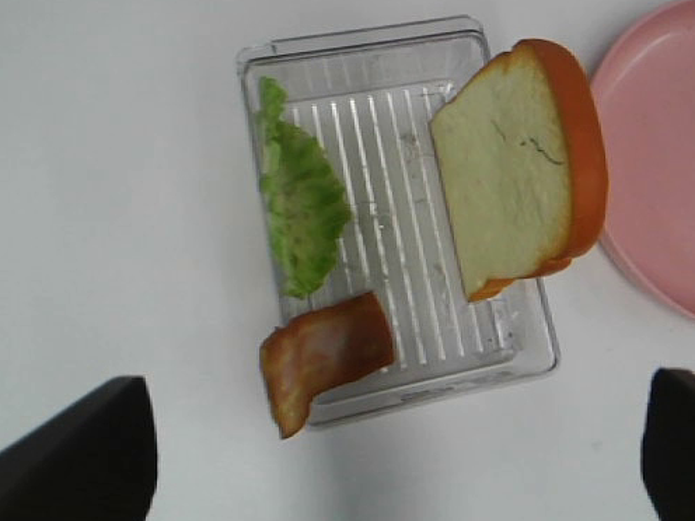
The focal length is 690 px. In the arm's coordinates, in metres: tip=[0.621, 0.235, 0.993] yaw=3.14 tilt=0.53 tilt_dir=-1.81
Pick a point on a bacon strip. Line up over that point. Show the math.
Bacon strip: at (331, 346)
Where the gripper would land: (322, 369)
Error right in the picture ≈ 0.004 m
Error up in the picture ≈ 0.011 m
Picture right, in the arm's axes = (cos(yaw), sin(yaw)) = (cos(3.14), sin(3.14)) = (-1.000, 0.002)
Picture up, in the arm's axes = (-sin(yaw), cos(yaw)) = (-0.002, -1.000)
Move = error right × picture right + error up × picture up = 0.004 × (-1.000, 0.002) + 0.011 × (-0.002, -1.000) = (-0.004, -0.011) m
Goal = tip + move = (0.621, 0.235) + (-0.004, -0.011) = (0.617, 0.224) m
Length of the move = √((-0.004)² + (-0.011)²) = 0.012 m
Lined up before moving (within 0.02 m)? 0.012 < 0.02, so yes
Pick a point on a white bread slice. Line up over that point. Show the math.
White bread slice: at (517, 136)
Where the gripper would land: (322, 369)
Error right in the picture ≈ 0.079 m
Error up in the picture ≈ 0.106 m
Picture right, in the arm's axes = (cos(yaw), sin(yaw)) = (cos(3.14), sin(3.14)) = (-1.000, 0.002)
Picture up, in the arm's axes = (-sin(yaw), cos(yaw)) = (-0.002, -1.000)
Move = error right × picture right + error up × picture up = 0.079 × (-1.000, 0.002) + 0.106 × (-0.002, -1.000) = (-0.079, -0.106) m
Goal = tip + move = (0.621, 0.235) + (-0.079, -0.106) = (0.542, 0.129) m
Length of the move = √((-0.079)² + (-0.106)²) = 0.132 m
Lined up before moving (within 0.02 m)? 0.132 ≥ 0.02, so no
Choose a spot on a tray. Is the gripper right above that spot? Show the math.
Tray: at (365, 88)
Where the gripper would land: (322, 369)
Error right in the picture ≈ 0.021 m
Error up in the picture ≈ 0.163 m
Picture right, in the arm's axes = (cos(yaw), sin(yaw)) = (cos(3.14), sin(3.14)) = (-1.000, 0.002)
Picture up, in the arm's axes = (-sin(yaw), cos(yaw)) = (-0.002, -1.000)
Move = error right × picture right + error up × picture up = 0.021 × (-1.000, 0.002) + 0.163 × (-0.002, -1.000) = (-0.021, -0.163) m
Goal = tip + move = (0.621, 0.235) + (-0.021, -0.163) = (0.600, 0.072) m
Length of the move = √((-0.021)² + (-0.163)²) = 0.164 m
Lined up (within 0.02 m)? 0.164 ≥ 0.02, so no
